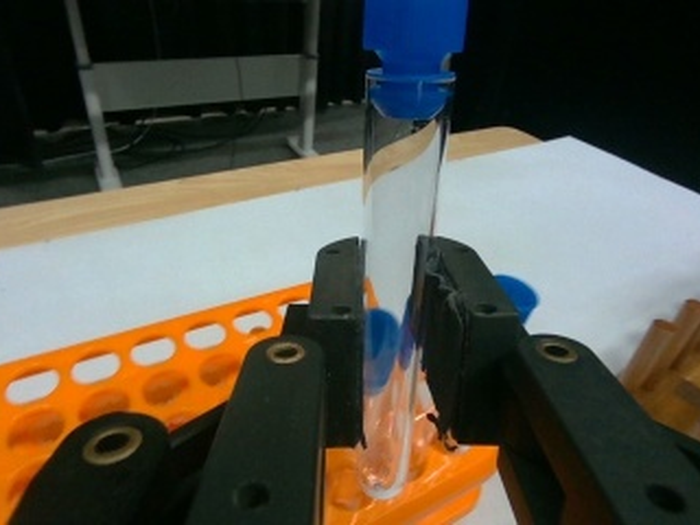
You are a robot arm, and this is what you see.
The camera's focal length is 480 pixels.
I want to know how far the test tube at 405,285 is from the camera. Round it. 0.08 m
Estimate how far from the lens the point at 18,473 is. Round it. 0.16 m
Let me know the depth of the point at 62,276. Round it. 0.31 m
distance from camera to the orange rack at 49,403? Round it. 0.18 m
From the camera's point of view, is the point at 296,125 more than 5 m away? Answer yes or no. no
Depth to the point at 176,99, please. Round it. 1.62 m
